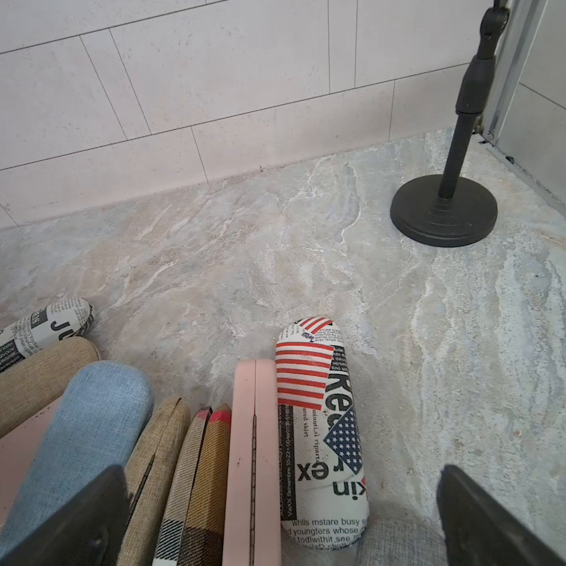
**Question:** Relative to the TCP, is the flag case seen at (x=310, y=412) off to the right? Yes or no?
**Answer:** yes

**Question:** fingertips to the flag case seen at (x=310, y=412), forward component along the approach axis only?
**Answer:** 11.4 cm

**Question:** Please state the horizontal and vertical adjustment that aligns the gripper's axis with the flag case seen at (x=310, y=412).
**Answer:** 2.2 cm right, 9.0 cm down

